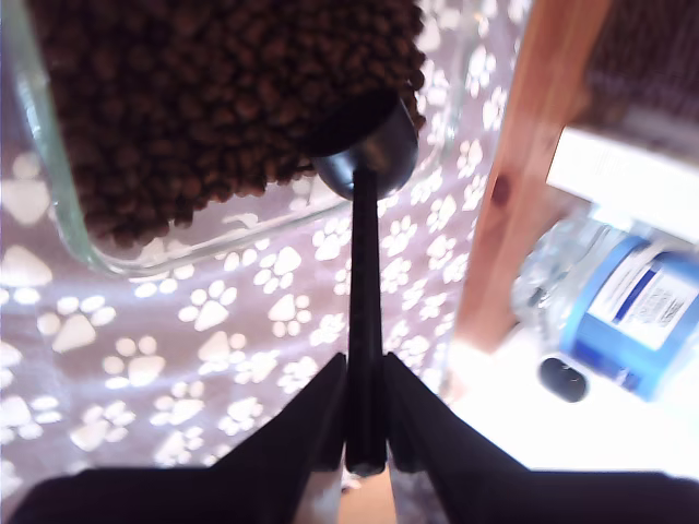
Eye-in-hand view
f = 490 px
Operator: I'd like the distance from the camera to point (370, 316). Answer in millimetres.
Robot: 131
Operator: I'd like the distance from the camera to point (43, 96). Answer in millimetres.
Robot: 128
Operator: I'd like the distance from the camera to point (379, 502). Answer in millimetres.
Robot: 613
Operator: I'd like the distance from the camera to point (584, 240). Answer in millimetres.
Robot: 530
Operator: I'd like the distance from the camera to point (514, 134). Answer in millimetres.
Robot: 421
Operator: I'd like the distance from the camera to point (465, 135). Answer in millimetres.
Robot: 370
